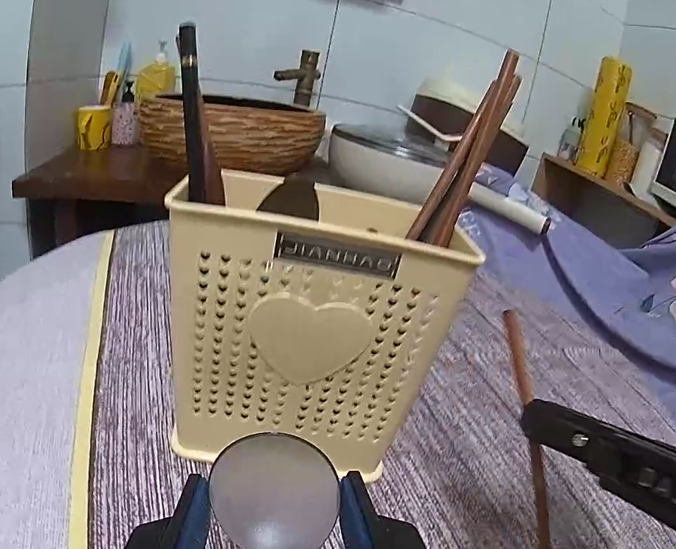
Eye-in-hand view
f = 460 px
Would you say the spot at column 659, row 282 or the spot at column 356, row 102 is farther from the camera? the spot at column 356, row 102
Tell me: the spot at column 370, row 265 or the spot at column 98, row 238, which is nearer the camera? the spot at column 370, row 265
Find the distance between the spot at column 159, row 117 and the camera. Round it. 0.76 m
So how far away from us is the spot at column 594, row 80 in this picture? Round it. 1.20 m
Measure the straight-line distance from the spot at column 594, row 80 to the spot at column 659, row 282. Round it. 0.80 m
